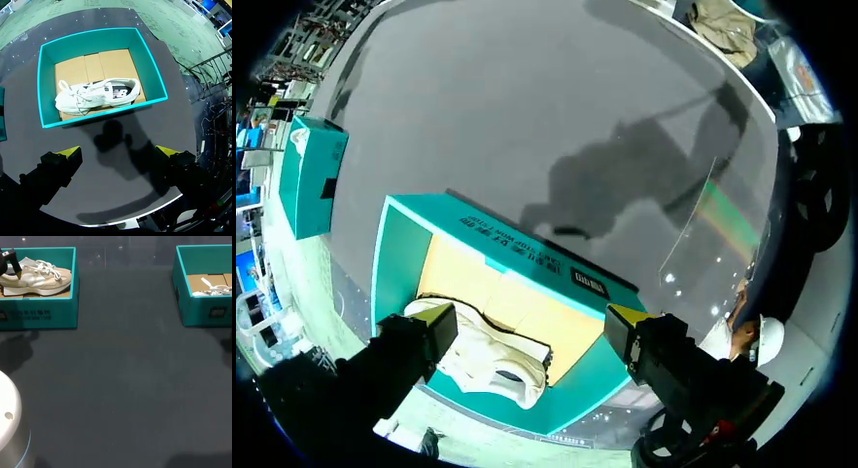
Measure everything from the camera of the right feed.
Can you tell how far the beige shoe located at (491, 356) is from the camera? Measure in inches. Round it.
Maybe 11 inches.
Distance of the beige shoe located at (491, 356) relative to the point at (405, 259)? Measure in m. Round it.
About 0.20 metres apart.
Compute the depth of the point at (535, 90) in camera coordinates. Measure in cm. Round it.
Roughly 28 centimetres from the viewpoint.
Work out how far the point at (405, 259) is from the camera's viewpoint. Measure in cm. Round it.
Looks like 27 centimetres.
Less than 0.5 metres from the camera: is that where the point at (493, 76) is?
yes
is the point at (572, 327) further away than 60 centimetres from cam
no
